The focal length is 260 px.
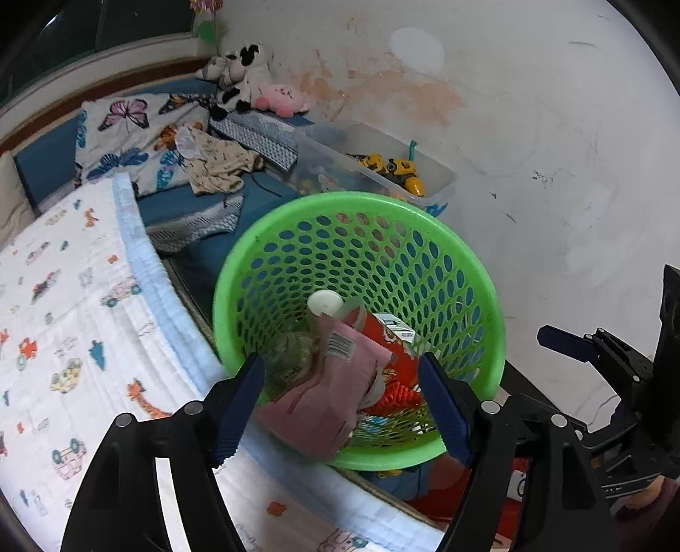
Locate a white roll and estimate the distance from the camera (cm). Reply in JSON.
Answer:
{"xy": [325, 302], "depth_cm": 38.1}

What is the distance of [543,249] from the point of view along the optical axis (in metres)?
0.623

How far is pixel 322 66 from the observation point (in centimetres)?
72.6

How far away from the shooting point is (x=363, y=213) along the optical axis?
0.952 ft

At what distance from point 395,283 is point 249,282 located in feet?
0.671

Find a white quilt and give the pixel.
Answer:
(64, 340)

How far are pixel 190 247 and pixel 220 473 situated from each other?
61.9cm

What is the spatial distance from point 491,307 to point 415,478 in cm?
42.1

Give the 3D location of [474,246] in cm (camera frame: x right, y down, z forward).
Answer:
(45.6, -14.4, 78.9)

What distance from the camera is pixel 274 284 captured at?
29.9 centimetres

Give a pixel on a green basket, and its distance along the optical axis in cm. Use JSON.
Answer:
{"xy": [476, 272], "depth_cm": 25.3}

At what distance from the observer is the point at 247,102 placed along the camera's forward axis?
0.807 meters

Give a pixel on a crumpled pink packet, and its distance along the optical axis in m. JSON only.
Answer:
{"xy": [327, 395], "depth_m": 0.163}

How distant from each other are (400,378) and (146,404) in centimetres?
24.7

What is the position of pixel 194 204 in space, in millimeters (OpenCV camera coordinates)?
(-463, -271, 714)

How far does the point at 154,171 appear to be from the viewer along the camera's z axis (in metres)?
0.683

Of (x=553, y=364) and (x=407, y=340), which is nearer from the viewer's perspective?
(x=407, y=340)

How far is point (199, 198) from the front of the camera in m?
0.731

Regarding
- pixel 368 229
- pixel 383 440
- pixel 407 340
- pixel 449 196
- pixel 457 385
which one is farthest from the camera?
pixel 449 196

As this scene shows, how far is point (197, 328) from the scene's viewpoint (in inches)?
7.57

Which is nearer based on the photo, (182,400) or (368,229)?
(182,400)
